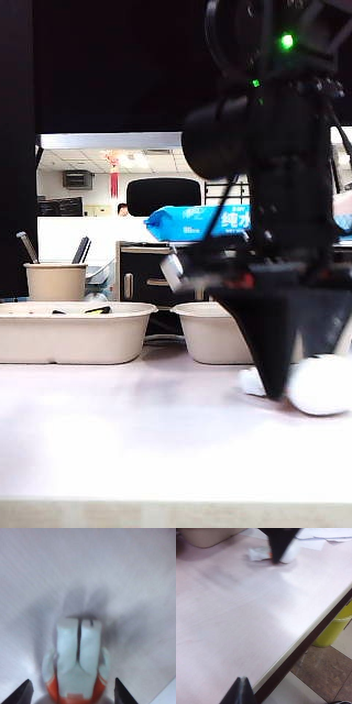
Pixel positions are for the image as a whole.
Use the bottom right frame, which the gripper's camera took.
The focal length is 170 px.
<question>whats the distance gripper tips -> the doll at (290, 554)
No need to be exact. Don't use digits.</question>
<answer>two hundred forty-four millimetres</answer>
